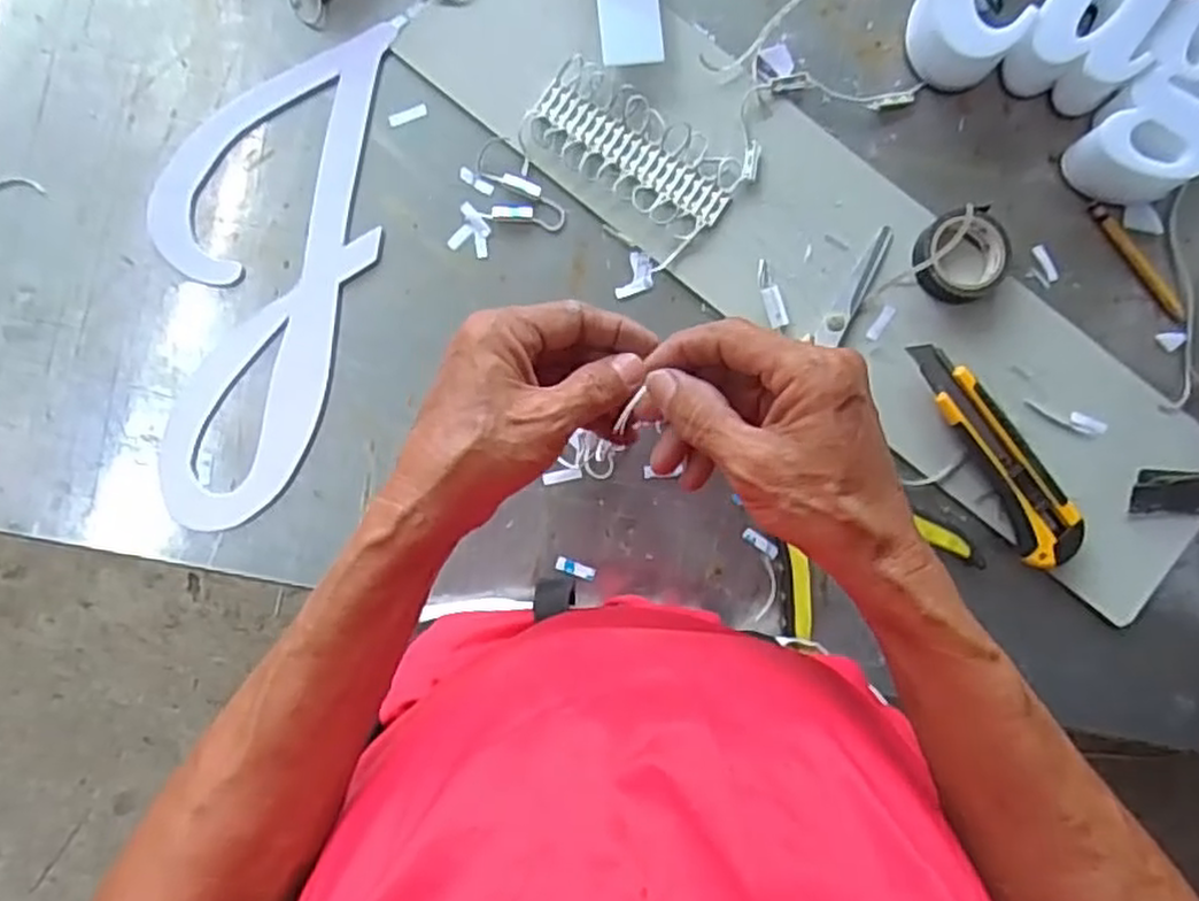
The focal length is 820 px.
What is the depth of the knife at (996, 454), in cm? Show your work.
Edge pixels: (930, 343), (1058, 567)
True size across the line of sight ≈ 16.4 cm
Size in pixels = √((1058 - 930)² + (567 - 343)²) = 258 px
Distance = focal length × true size / size in pixels = 820 × 16.4 / 258 = 52.1 cm
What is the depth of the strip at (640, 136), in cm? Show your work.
Edge pixels: (544, 90), (725, 211)
True size across the line of sight ≈ 14.1 cm
Size in pixels = √((725 - 544)² + (211 - 90)²) = 218 px
Distance = focal length × true size / size in pixels = 820 × 14.1 / 218 = 53.0 cm
